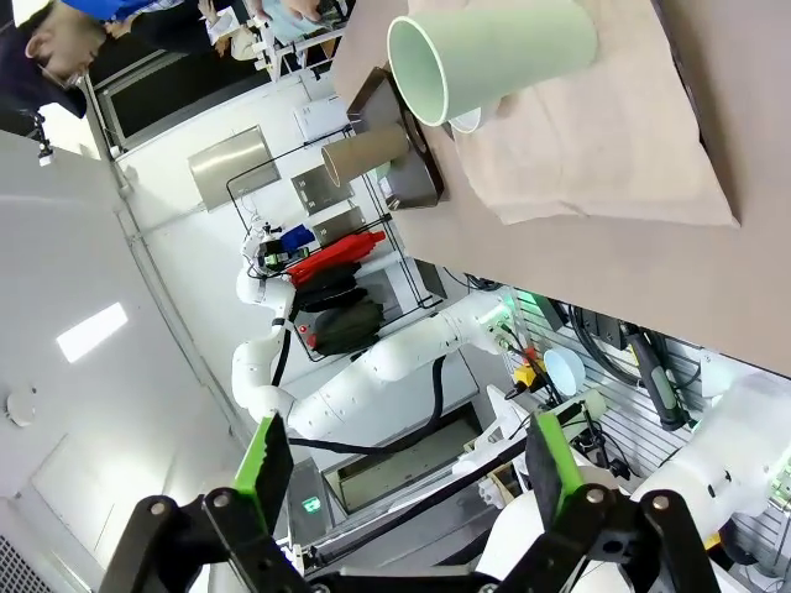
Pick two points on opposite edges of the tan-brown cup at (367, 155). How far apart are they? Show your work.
Actual size ≈ 7.4 cm
Edge pixels: (357, 134), (374, 169)
Size in pixels = sqrt((374 - 357)^2 + (169 - 134)^2) = 39 px
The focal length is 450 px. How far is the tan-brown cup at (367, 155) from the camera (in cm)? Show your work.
Depth = focal length * actual size / size in pixels = 450 * 7.4 / 39 = 85.4 cm
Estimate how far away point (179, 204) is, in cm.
404.6
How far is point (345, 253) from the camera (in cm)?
439.1
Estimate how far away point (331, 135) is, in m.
4.25
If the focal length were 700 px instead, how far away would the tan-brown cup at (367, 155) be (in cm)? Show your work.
Depth = focal length * actual size / size in pixels = 700 * 7.4 / 39 = 132.8 cm
